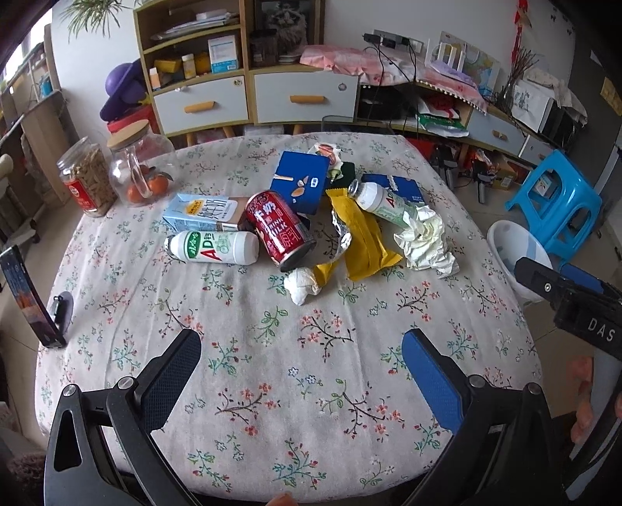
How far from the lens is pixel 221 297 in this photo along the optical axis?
0.848 ft

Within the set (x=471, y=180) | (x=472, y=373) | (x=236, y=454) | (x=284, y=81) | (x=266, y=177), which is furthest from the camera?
(x=471, y=180)

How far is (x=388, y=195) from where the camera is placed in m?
0.285

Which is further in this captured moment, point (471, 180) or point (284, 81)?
point (471, 180)

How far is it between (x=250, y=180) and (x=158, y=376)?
366mm

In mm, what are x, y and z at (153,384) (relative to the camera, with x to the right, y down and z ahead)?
(-53, 43, 63)

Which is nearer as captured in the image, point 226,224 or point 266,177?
point 226,224

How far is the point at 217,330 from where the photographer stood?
0.237 m

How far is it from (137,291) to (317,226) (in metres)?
0.264

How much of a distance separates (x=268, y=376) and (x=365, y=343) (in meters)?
0.106

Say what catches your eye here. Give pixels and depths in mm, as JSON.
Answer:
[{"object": "small paper wad", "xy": [301, 284], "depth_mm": 251}, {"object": "red can", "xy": [282, 230], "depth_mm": 250}, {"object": "yellow wrapper", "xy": [366, 241], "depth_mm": 270}, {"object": "table", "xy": [241, 397], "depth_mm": 198}]

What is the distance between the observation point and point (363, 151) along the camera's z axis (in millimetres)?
453

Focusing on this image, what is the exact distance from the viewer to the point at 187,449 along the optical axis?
0.521 ft

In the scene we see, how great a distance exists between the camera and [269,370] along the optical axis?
0.217 metres

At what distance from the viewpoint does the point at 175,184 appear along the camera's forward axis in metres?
0.384

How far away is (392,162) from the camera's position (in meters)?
0.437

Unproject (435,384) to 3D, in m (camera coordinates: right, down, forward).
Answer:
(0.050, 0.047, 0.072)

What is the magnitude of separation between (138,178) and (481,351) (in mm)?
525
